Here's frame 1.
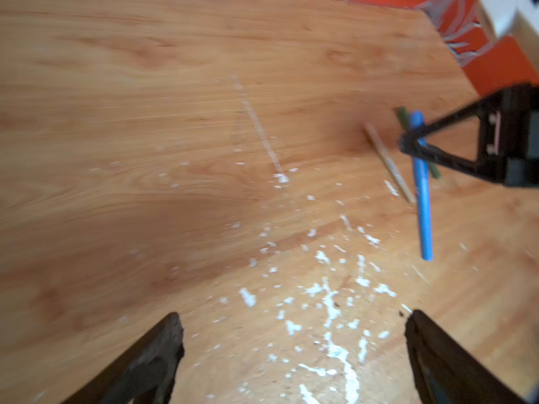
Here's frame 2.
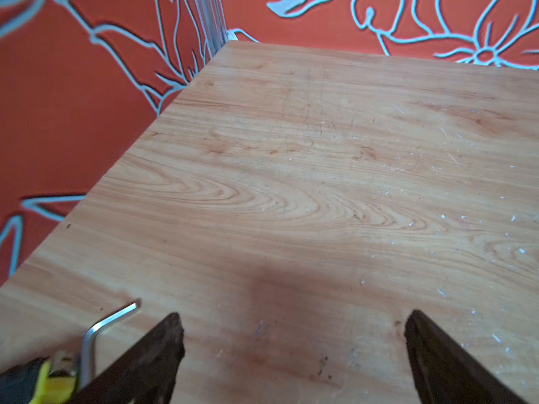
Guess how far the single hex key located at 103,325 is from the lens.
187 millimeters
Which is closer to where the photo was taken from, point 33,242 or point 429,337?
Point 429,337
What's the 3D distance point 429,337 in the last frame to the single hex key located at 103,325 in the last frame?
215 millimeters
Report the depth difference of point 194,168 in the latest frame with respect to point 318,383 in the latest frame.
120 millimeters
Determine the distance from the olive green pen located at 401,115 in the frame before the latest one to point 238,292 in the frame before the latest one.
388 millimeters
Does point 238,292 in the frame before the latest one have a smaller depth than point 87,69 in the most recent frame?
Yes
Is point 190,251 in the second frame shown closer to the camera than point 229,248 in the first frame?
Yes
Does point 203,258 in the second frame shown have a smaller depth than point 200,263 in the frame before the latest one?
Yes
